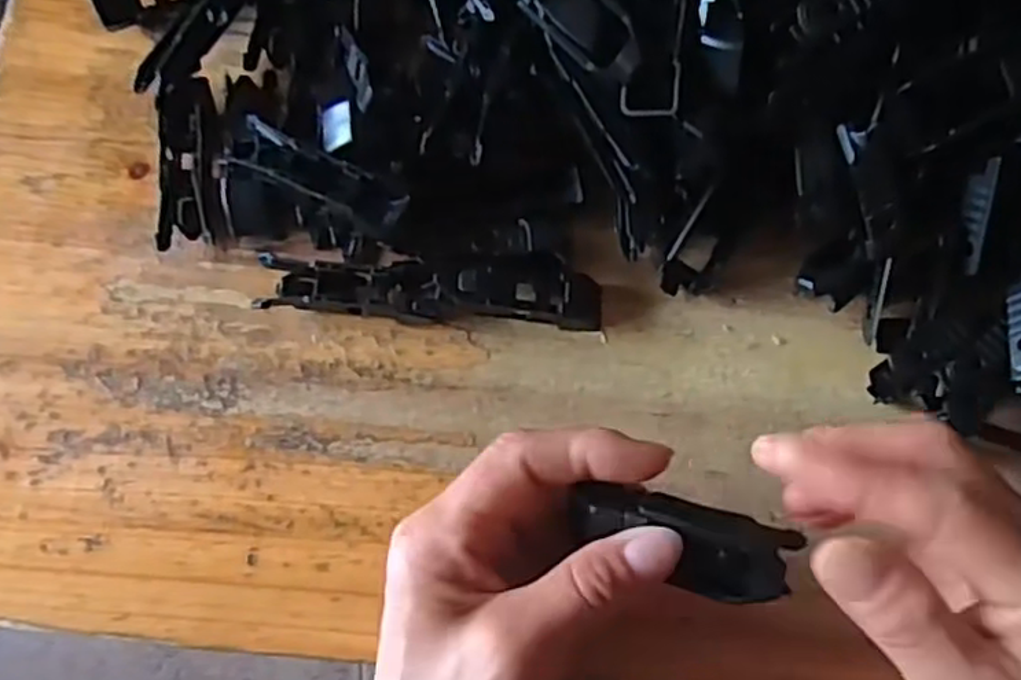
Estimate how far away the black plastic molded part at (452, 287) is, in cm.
30.9
